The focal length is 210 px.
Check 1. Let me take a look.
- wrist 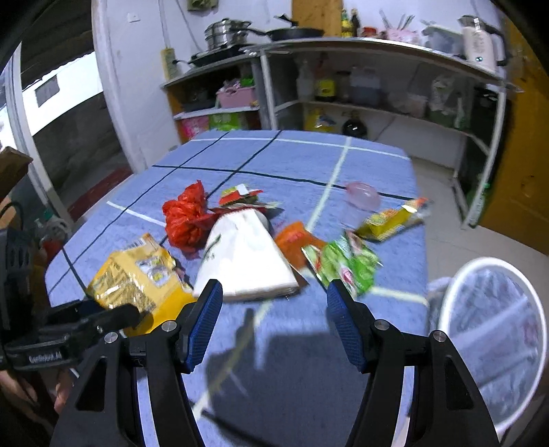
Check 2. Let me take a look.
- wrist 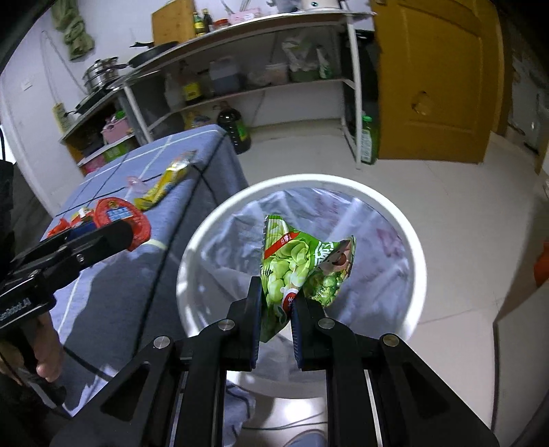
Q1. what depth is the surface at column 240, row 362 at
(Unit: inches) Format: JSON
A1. {"estimate_in": 2.5}

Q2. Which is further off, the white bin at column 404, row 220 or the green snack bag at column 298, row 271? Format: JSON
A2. {"estimate": "white bin"}

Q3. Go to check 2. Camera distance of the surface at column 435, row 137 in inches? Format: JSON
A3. {"estimate_in": 30.1}

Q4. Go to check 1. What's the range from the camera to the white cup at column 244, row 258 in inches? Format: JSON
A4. {"estimate_in": 6.5}

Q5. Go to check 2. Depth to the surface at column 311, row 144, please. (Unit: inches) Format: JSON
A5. {"estimate_in": 45.0}

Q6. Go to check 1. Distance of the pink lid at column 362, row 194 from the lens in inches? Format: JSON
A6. {"estimate_in": 9.0}

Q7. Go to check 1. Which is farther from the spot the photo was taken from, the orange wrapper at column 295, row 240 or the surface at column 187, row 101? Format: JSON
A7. {"estimate": "surface at column 187, row 101"}

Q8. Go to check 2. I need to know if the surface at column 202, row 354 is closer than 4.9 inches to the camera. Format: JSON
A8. {"estimate": true}

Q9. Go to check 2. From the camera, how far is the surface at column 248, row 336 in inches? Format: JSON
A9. {"estimate_in": 2.9}

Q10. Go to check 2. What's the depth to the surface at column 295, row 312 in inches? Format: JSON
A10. {"estimate_in": 3.4}

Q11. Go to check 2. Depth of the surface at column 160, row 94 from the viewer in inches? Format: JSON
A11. {"estimate_in": 35.7}

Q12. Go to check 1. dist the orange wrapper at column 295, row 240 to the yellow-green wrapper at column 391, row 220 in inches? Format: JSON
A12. {"estimate_in": 4.4}

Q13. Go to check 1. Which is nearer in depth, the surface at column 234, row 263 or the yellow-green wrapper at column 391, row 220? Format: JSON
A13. {"estimate": "surface at column 234, row 263"}

